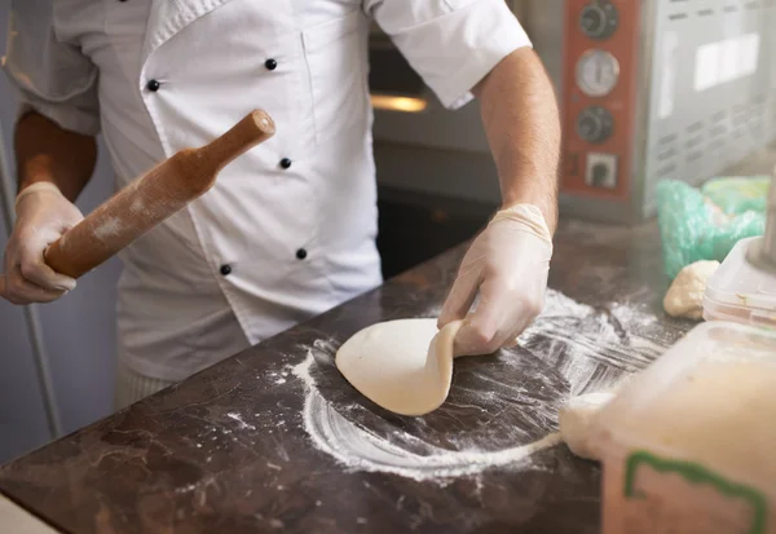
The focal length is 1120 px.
Find the true width of the wooden rolling pin. 0.06 m.
What's the range from the camera to the green plastic bag? 1.55 m.
What's the dough located at (401, 363)'s width? 0.14 m.
How wide does the latex glove located at (501, 282) measure? 0.11 m.
I'd like to know the distance between the dough located at (401, 363) and the wooden rolling pin located at (154, 198). 0.36 m.
